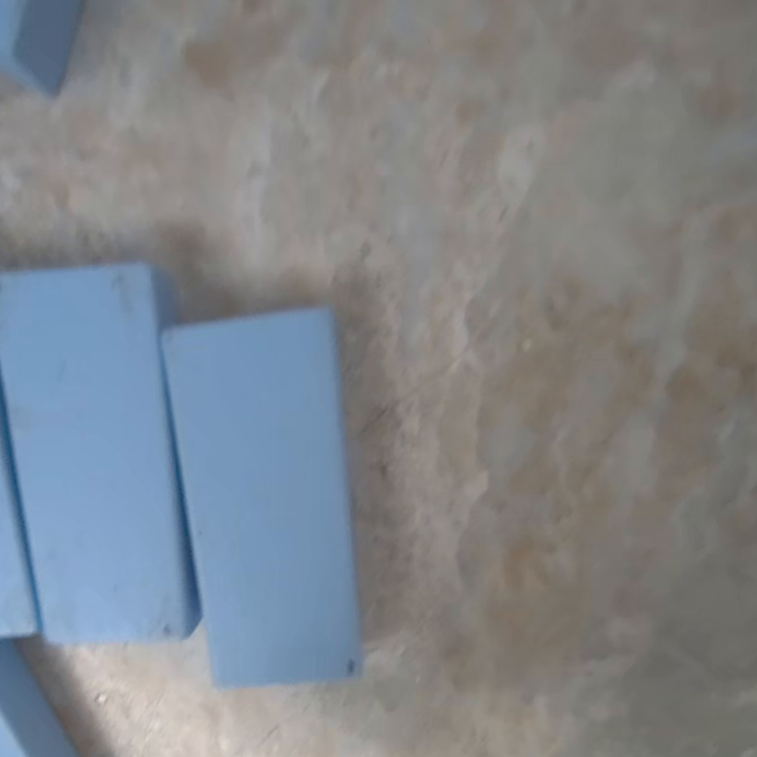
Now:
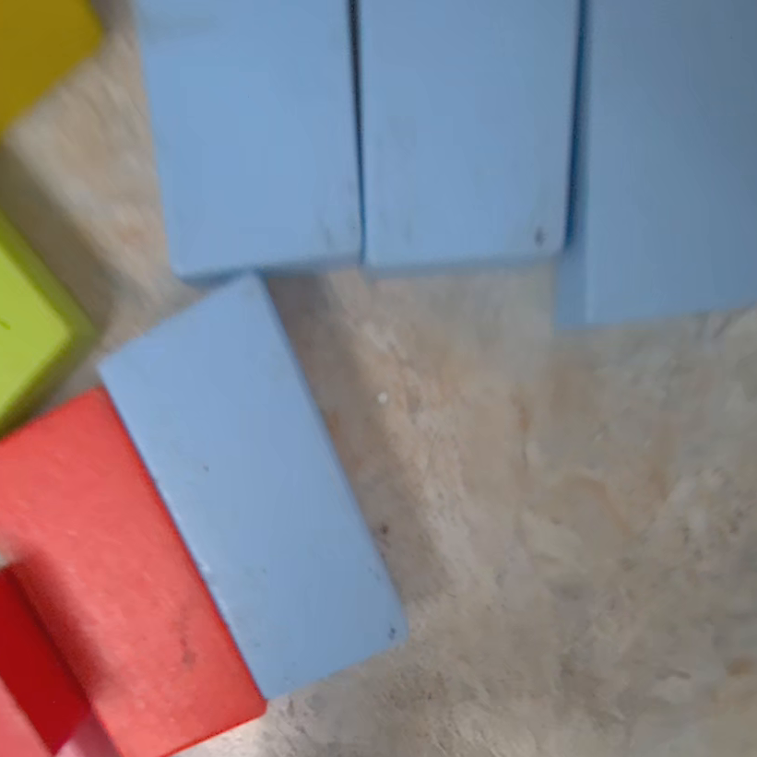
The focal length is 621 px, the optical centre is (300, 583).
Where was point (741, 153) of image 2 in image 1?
[315, 576]
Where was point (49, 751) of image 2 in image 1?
out of view
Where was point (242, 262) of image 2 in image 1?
out of view
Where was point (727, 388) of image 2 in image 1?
[371, 702]
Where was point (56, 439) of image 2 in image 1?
out of view
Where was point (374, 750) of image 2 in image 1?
out of view
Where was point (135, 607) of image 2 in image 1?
out of view
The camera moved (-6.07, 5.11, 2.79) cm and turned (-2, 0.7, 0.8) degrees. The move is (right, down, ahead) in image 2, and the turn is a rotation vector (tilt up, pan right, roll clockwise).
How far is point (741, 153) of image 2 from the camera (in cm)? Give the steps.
Match in image 1: (315, 576)
Lens distortion: small, but non-square pixels can throw off triangulation
Estimated depth ≈ 8.7 cm
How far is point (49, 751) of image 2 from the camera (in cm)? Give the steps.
Match in image 1: out of view, so can't triangulate
Estimated depth ≈ 10.4 cm
